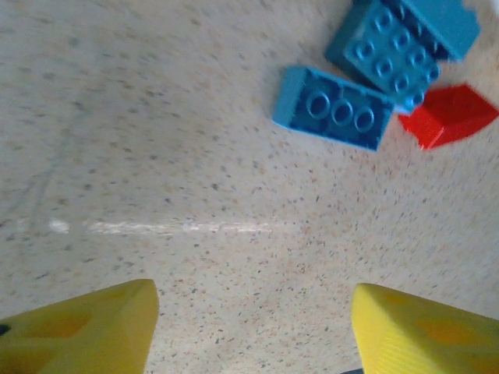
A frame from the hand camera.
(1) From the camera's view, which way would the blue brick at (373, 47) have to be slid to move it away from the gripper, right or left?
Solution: right
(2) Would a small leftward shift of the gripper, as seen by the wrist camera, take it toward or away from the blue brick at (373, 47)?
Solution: away from
